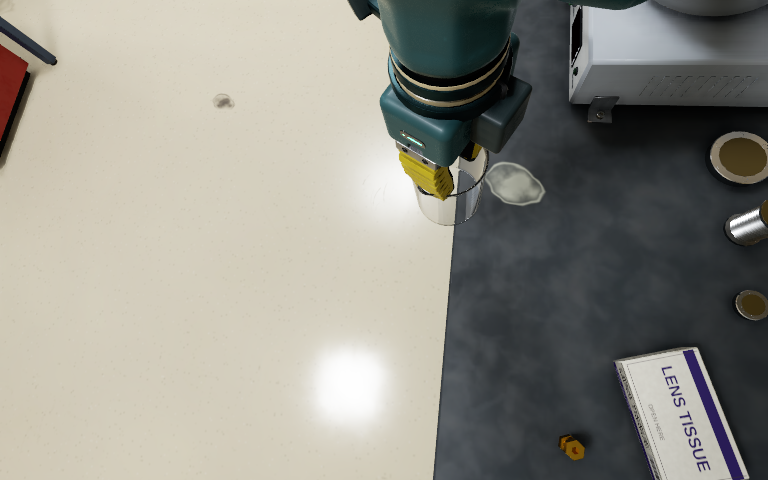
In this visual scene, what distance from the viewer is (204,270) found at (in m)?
1.537

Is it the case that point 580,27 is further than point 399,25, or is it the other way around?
point 580,27

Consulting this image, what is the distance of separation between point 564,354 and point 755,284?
23.2cm

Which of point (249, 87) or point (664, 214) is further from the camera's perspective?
point (249, 87)

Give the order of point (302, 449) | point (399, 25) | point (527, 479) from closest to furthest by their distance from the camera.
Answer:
1. point (399, 25)
2. point (527, 479)
3. point (302, 449)

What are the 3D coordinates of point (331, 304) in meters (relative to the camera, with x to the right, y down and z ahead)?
(-0.183, 0.225, 1.429)

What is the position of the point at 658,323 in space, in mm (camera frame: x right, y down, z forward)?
(322, 98, 480)

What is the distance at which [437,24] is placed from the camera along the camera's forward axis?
0.543 feet

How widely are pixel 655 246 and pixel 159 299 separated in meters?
1.582

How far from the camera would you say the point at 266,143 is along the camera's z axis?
163.3 cm

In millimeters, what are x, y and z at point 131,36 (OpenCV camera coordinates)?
(-1167, -941, 1890)

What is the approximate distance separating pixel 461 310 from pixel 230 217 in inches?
50.18

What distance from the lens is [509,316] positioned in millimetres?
508

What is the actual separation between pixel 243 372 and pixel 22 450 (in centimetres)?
87.0

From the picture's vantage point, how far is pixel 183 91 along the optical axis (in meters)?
1.763

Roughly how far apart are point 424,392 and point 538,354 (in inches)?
35.10

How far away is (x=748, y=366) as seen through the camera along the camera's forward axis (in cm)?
45.5

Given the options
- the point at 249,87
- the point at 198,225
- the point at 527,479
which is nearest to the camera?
the point at 527,479

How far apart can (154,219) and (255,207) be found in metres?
0.426

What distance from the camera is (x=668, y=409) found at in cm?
43.1

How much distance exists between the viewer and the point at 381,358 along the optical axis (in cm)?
135.7

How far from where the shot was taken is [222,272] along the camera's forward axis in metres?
1.524

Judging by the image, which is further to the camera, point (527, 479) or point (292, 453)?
point (292, 453)
